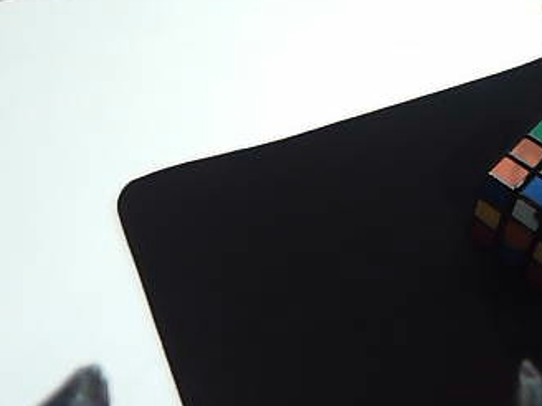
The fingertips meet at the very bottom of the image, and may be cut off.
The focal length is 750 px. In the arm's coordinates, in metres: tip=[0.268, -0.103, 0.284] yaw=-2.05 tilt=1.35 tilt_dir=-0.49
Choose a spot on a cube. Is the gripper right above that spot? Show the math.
Cube: at (532, 202)
Spot straight below the gripper: below the image
Error right in the image ≈ 0.096 m
Error up in the image ≈ 0.202 m
Image right, in the arm's axes = (cos(yaw), sin(yaw)) = (cos(-2.05), sin(-2.05)) = (-0.461, -0.887)
Image up, in the arm's axes = (-sin(yaw), cos(yaw)) = (0.887, -0.461)
Move = error right × image right + error up × image up = 0.096 × (-0.461, -0.887) + 0.202 × (0.887, -0.461) = (0.135, -0.178) m
Target = tip + move = (0.268, -0.103) + (0.135, -0.178) = (0.403, -0.281) m
Length of the move = √(0.135² + (-0.178)²) = 0.223 m
Lined up (within 0.02 m)? 0.223 ≥ 0.02, so no
